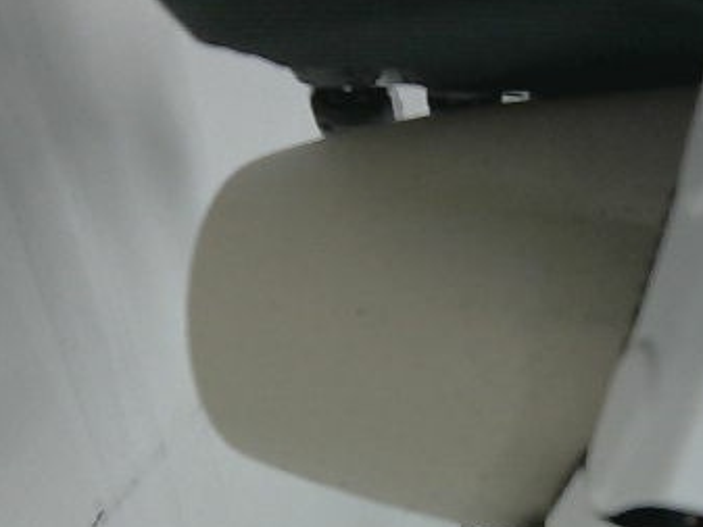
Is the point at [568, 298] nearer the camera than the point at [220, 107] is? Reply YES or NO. YES
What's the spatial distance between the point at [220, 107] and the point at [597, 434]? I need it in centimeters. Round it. 28 cm
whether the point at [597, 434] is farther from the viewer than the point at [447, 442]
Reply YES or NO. NO
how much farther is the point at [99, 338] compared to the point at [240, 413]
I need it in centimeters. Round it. 17 cm
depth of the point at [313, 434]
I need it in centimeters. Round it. 13 cm
